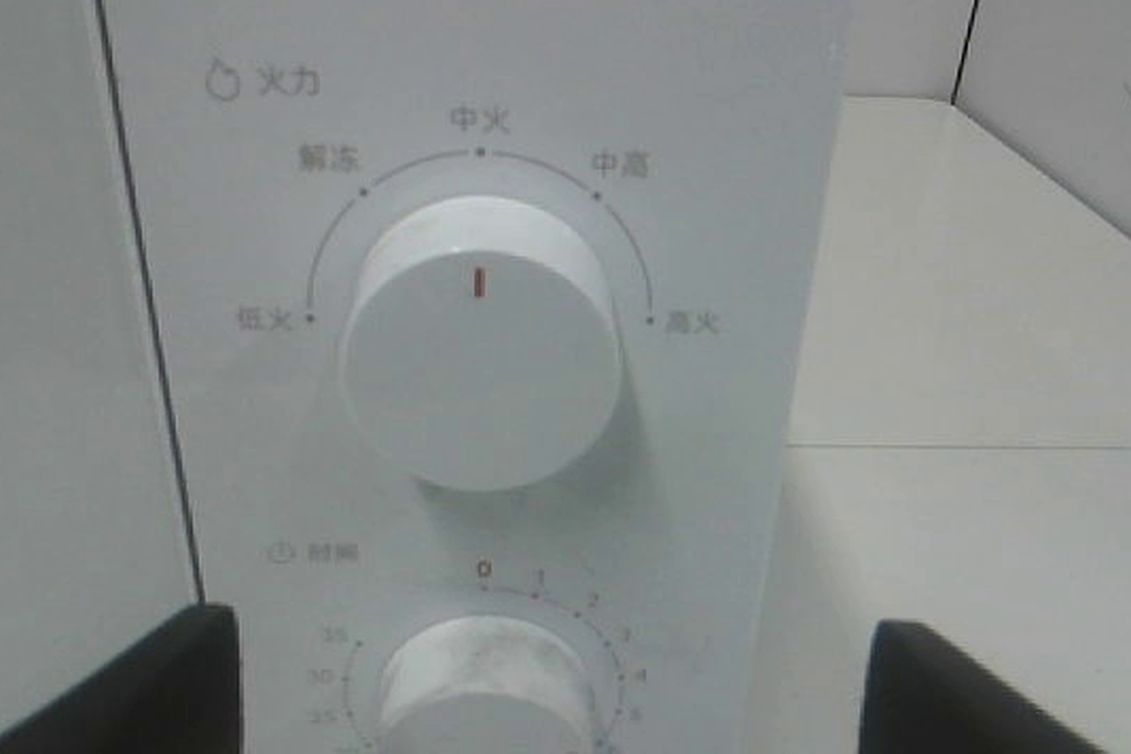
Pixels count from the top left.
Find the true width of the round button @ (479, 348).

1.4 inches

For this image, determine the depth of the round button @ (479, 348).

5.2 inches

